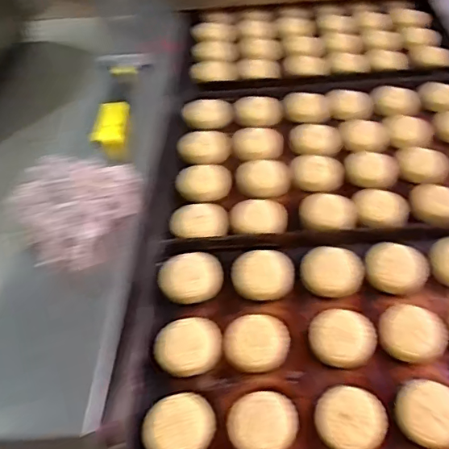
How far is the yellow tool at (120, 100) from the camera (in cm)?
97.2
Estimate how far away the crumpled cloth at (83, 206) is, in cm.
73.5
